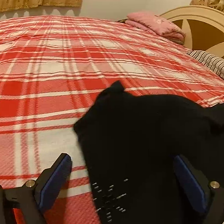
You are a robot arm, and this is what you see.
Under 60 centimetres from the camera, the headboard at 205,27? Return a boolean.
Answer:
false
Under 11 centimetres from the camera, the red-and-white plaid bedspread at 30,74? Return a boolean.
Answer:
false
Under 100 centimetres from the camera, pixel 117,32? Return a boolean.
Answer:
true
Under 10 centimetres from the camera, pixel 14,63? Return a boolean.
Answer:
false
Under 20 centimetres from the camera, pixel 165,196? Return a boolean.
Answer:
true
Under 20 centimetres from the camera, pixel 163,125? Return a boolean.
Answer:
true
